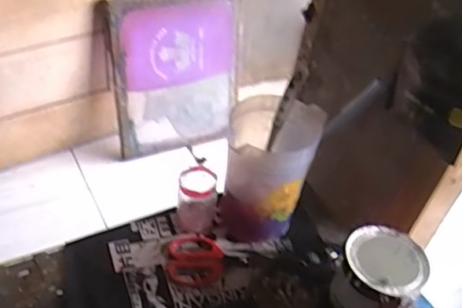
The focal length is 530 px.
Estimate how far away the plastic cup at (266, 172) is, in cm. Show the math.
Endpoints: (275, 95), (239, 242)
Physical size ≈ 23.6 cm
Apparent size = √((275 − 239)² + (242 − 95)²) = 151 px
Depth = focal length × physical size / apparent size = 530 × 23.6 / 151 = 82.8 cm
